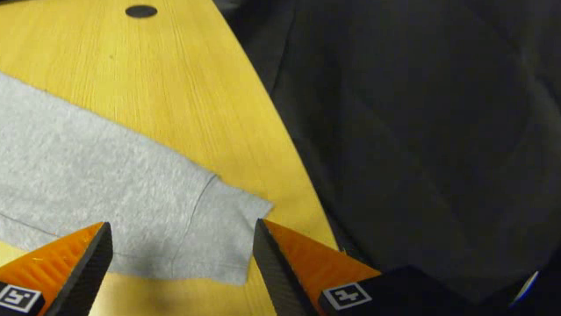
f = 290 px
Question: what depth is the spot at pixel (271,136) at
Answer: 0.319 m

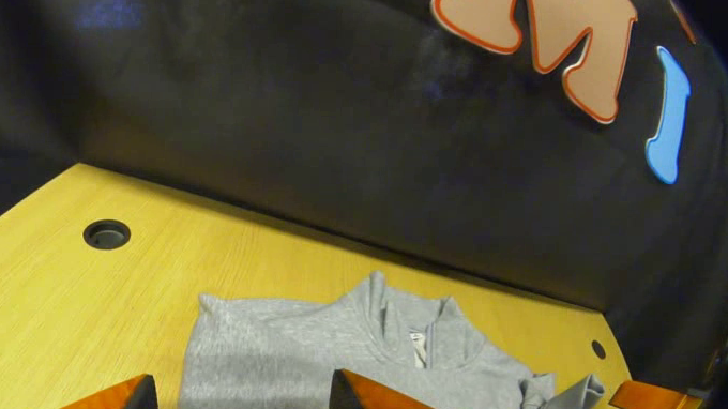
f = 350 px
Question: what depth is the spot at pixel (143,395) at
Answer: 0.095 m

